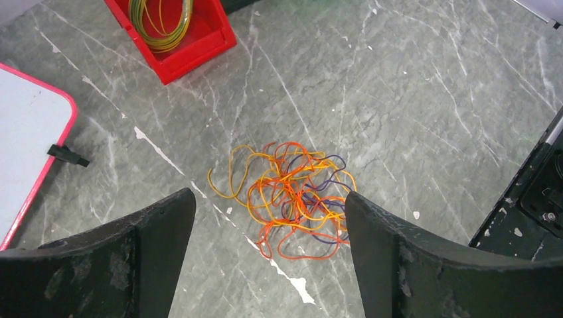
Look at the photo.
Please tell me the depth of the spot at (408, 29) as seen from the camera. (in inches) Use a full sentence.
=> The spot at (408, 29) has a depth from the camera of 18.3 inches.
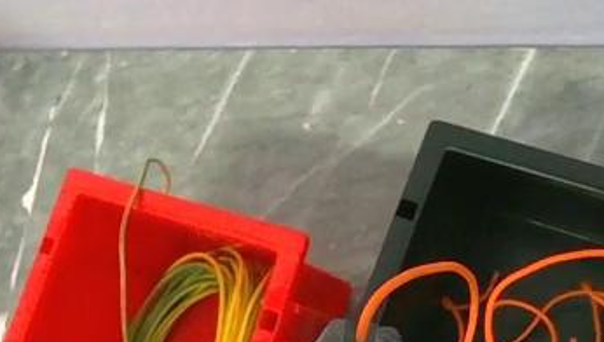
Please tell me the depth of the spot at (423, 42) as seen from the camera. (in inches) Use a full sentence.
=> The spot at (423, 42) has a depth from the camera of 14.8 inches.
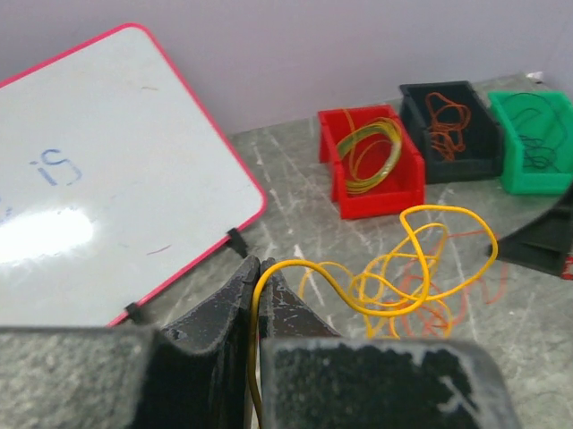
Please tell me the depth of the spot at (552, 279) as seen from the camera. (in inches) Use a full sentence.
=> The spot at (552, 279) has a depth from the camera of 19.6 inches.
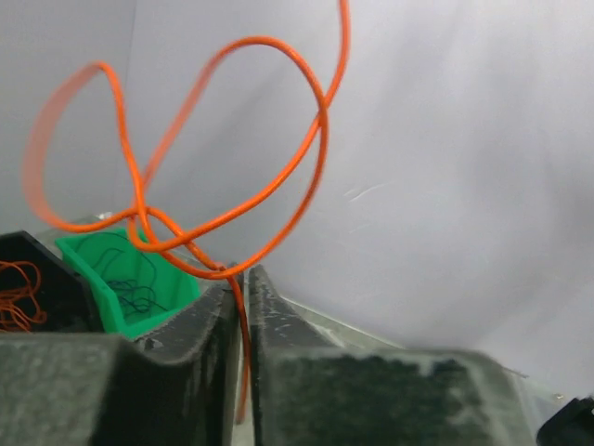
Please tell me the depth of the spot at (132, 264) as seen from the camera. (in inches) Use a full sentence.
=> The spot at (132, 264) has a depth from the camera of 22.1 inches.
